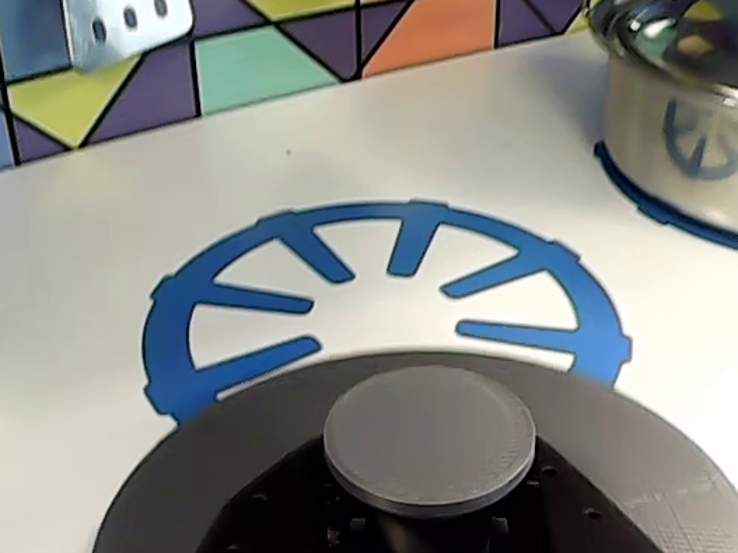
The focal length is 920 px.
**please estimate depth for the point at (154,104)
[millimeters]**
264 millimeters.

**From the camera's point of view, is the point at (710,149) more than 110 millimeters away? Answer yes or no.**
Yes.

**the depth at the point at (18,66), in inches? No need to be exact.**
9 inches.

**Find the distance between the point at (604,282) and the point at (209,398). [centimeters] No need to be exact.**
9 centimeters.

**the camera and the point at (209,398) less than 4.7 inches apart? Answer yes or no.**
No.

